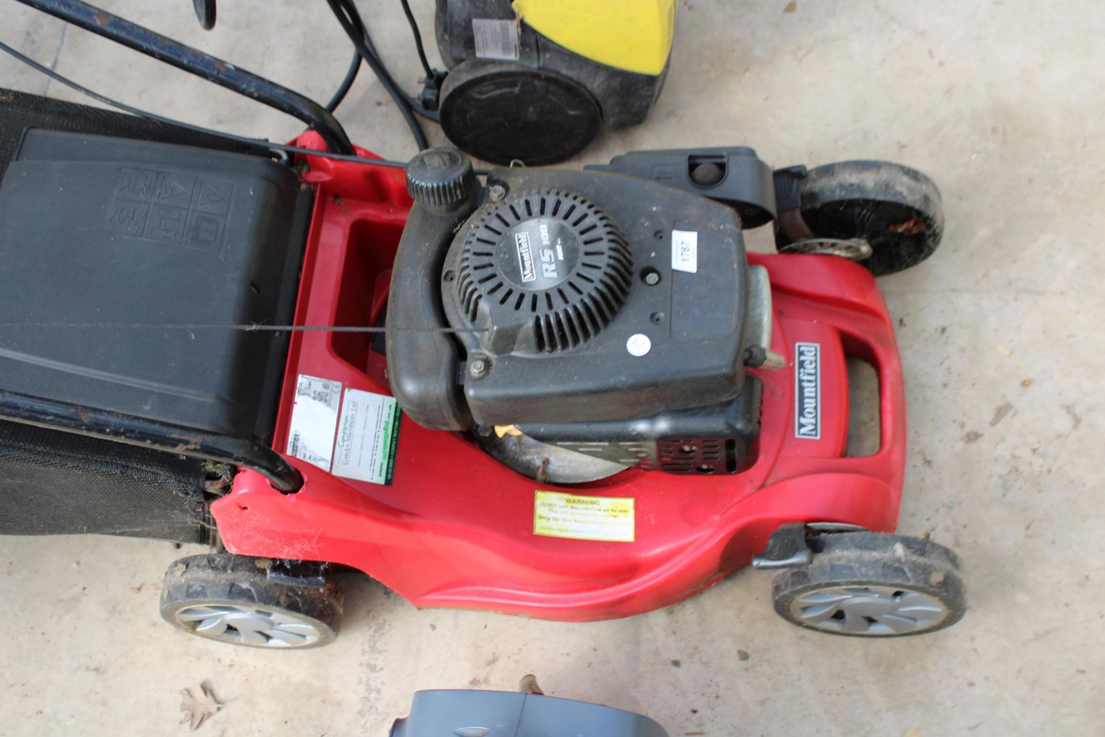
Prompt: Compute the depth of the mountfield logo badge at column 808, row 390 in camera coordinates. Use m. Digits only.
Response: 1.28

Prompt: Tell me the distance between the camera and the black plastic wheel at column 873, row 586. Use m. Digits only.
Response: 1.20

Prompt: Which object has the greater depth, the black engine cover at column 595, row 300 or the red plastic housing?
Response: red plastic housing

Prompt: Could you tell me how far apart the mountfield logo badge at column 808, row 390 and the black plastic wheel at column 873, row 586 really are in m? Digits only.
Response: 0.19

